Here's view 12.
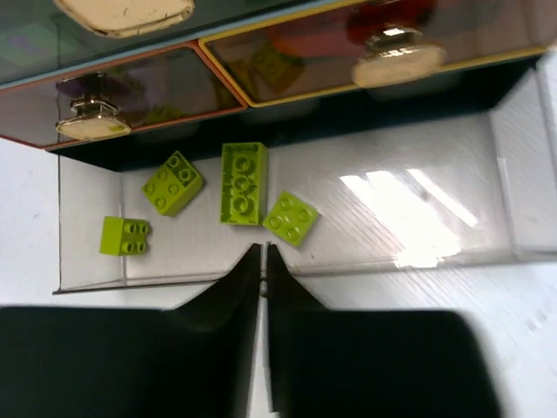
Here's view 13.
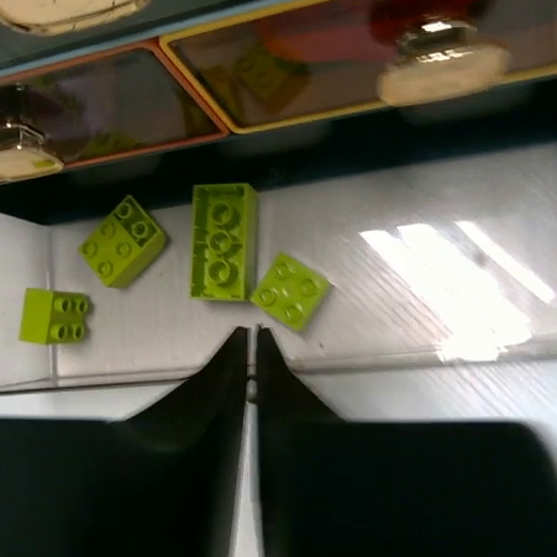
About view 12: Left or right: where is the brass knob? right
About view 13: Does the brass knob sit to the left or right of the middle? right
